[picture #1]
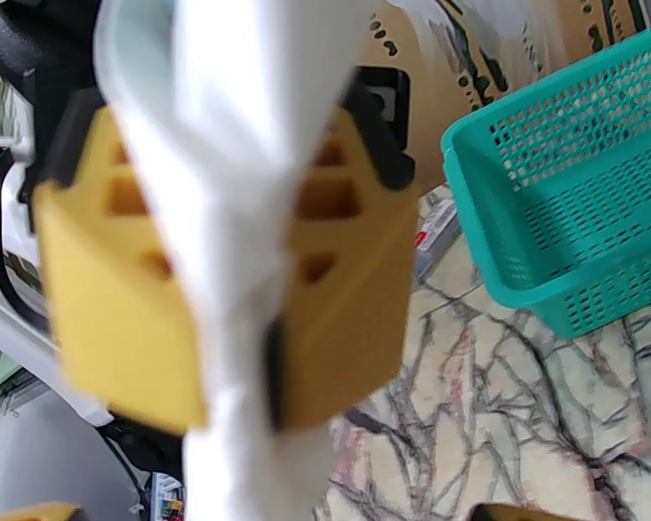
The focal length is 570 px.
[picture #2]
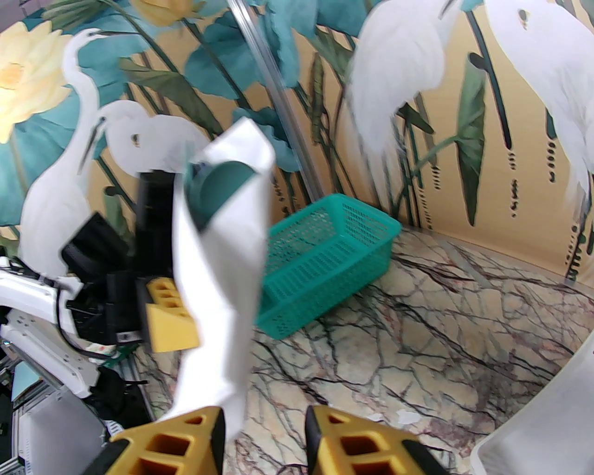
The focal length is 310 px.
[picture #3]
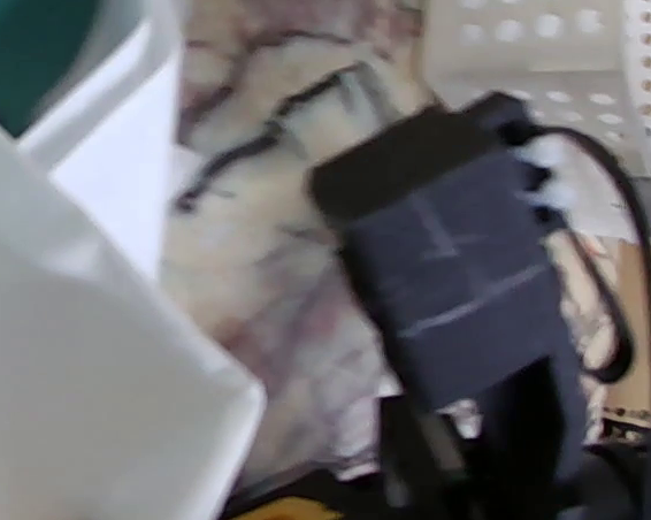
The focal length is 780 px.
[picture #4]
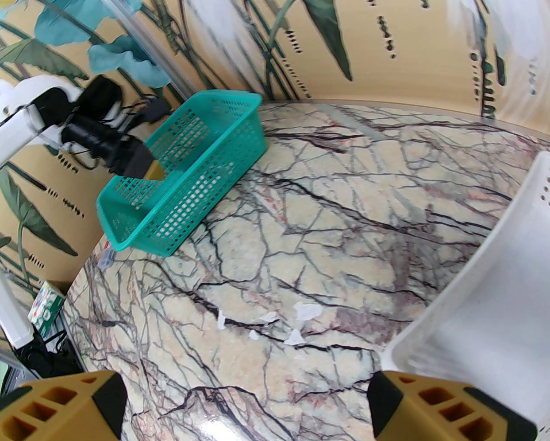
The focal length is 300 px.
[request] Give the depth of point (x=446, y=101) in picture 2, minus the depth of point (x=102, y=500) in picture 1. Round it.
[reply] -4 in
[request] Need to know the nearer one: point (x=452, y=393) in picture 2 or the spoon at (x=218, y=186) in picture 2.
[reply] the spoon at (x=218, y=186) in picture 2
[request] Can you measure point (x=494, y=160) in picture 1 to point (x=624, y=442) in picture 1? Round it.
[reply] approximately 12 in
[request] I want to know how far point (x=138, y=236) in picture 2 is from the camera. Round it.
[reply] approximately 10 in
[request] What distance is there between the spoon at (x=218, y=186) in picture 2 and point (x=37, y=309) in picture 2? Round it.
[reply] approximately 12 in
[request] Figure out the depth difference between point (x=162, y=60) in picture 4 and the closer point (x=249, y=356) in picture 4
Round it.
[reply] approximately 15 in
